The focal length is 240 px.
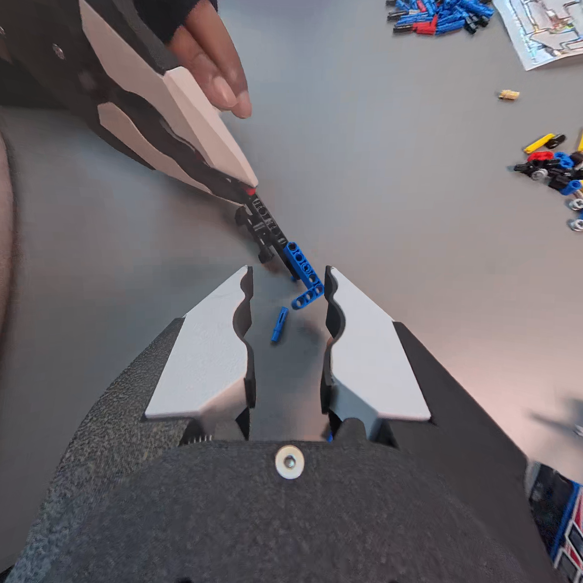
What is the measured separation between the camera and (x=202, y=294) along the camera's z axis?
0.18 meters

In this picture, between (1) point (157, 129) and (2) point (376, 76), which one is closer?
(1) point (157, 129)

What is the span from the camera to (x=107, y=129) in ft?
0.52

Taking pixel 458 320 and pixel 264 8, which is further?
pixel 264 8

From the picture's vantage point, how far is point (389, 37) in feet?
0.74

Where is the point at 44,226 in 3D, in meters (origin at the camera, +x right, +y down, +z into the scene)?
(-0.205, -0.053, 0.203)

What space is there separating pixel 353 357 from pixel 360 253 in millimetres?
116

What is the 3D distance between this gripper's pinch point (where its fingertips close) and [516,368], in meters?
0.15

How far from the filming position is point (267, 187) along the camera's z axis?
0.648 feet

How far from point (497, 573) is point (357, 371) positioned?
1.67 inches

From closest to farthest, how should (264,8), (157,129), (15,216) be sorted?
1. (157,129)
2. (15,216)
3. (264,8)

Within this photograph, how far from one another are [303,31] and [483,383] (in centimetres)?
33.7

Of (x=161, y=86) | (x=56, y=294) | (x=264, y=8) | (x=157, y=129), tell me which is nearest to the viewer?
(x=161, y=86)

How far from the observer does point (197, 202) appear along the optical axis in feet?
0.65

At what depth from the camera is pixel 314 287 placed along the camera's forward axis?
0.521 feet

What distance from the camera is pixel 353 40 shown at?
228 millimetres

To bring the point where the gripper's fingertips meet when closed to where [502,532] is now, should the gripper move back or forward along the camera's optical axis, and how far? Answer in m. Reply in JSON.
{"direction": "back", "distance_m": 0.109}

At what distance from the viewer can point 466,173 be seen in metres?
0.19

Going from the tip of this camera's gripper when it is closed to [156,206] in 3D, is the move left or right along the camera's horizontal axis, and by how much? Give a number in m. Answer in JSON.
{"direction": "left", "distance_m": 0.110}

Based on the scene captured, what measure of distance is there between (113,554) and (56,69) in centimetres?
21.7

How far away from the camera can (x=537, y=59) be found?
205 millimetres

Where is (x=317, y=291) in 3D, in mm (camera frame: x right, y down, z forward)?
(17, 0, 161)

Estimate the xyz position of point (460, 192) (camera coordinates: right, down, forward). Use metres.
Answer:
(0.127, -0.074, 0.184)

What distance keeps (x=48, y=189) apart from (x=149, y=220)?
0.331 feet

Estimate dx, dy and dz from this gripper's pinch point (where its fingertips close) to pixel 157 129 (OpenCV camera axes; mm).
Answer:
(-85, -88, 2)

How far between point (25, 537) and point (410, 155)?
36.9 centimetres

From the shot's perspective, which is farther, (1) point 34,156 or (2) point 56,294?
(1) point 34,156
